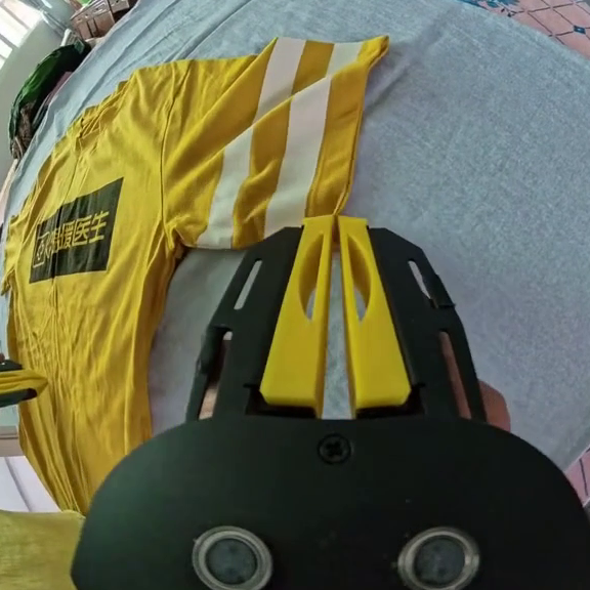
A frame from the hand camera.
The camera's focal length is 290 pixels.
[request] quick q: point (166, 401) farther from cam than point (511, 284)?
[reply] Yes
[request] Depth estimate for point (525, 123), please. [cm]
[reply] Roughly 13.6 cm from the viewpoint.
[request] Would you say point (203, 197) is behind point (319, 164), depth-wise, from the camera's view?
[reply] Yes
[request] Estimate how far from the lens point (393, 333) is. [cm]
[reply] 7.4 cm or so.
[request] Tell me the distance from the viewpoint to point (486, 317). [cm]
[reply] Around 15.1 cm.
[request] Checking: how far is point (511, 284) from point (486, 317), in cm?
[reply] About 2.7 cm.
